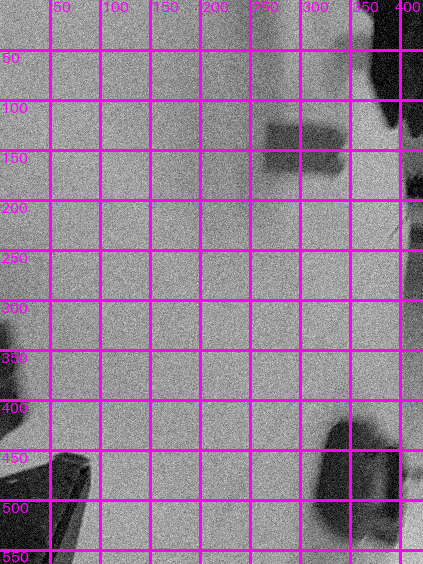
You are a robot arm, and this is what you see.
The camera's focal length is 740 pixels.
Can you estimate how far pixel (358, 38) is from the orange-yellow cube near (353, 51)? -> 1.1 cm.
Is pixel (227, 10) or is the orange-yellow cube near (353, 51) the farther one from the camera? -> The orange-yellow cube near (353, 51).
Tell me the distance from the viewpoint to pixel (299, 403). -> 56.9 cm.
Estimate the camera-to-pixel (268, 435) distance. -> 51.1 cm.
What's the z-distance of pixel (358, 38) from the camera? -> 54.1 cm.
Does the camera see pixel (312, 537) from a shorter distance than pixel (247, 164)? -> Nope.
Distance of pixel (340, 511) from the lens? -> 62.0 cm.
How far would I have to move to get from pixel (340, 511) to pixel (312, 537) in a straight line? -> 3.8 cm.
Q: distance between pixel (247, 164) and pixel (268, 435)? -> 18.7 cm.
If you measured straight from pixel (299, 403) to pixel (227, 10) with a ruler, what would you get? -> 30.3 cm.
